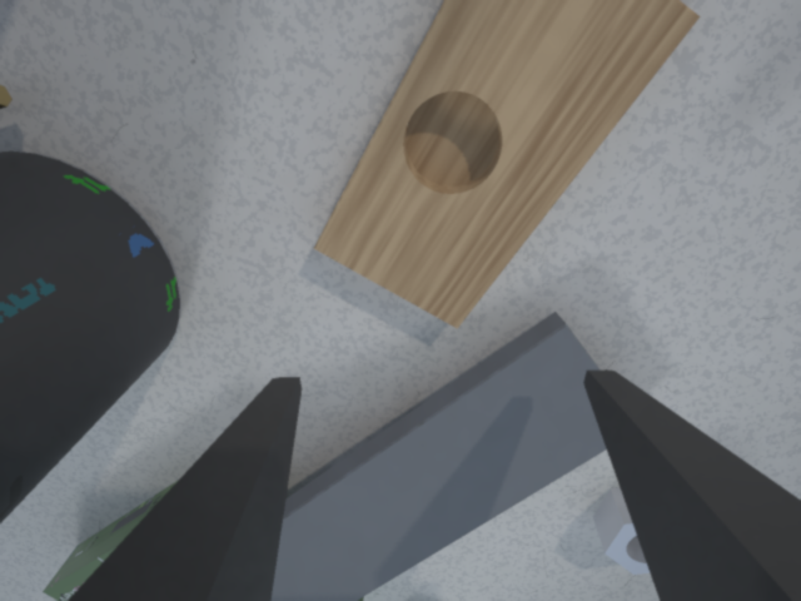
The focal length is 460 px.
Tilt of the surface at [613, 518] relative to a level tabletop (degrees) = 90
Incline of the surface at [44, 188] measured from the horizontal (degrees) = 90
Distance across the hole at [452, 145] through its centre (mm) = 21
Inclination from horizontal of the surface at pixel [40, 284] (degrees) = 90
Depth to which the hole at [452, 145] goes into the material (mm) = 7
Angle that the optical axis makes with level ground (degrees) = 62
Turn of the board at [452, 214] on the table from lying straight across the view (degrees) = 60
